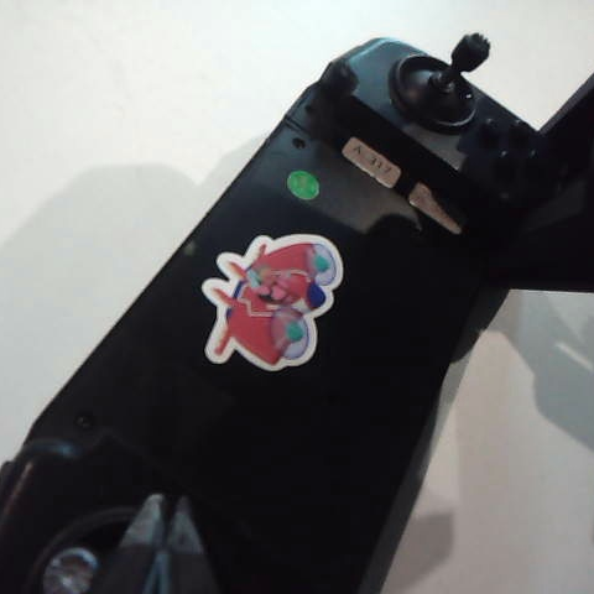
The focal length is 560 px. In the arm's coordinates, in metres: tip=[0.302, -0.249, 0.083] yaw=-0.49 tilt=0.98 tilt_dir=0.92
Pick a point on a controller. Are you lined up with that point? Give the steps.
Controller: pixel (262, 389)
Spot straight below the gripper: (130, 539)
Gap right in the image ≈ 0.027 m
Gap up in the image ≈ 0.035 m
Image right, in the arm's axes = (cos(yaw), sin(yaw)) = (cos(-0.49), sin(-0.49)) = (0.882, -0.471)
Image up, in the arm's axes = (-sin(yaw), cos(yaw)) = (0.471, 0.882)
Move = gap right × image right + gap up × image up = 0.027 × (0.882, -0.471) + 0.035 × (0.471, 0.882) = (0.040, 0.018) m
Goal = tip + move = (0.302, -0.249) + (0.040, 0.018) = (0.342, -0.231) m
Length of the move = √(0.040² + 0.018²) = 0.044 m
Lined up (within 0.02 m)? 0.044 ≥ 0.02, so no
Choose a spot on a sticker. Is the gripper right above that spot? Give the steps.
Sticker: pixel (279, 285)
Spot straight below the gripper: (130, 539)
Gap right in the image ≈ 0.032 m
Gap up in the image ≈ 0.065 m
Image right, in the arm's axes = (cos(yaw), sin(yaw)) = (cos(-0.49), sin(-0.49)) = (0.882, -0.471)
Image up, in the arm's axes = (-sin(yaw), cos(yaw)) = (0.471, 0.882)
Move = gap right × image right + gap up × image up = 0.032 × (0.882, -0.471) + 0.065 × (0.471, 0.882) = (0.059, 0.042) m
Goal = tip + move = (0.302, -0.249) + (0.059, 0.042) = (0.361, -0.207) m
Length of the move = √(0.059² + 0.042²) = 0.072 m
Lined up (within 0.02 m)? 0.072 ≥ 0.02, so no
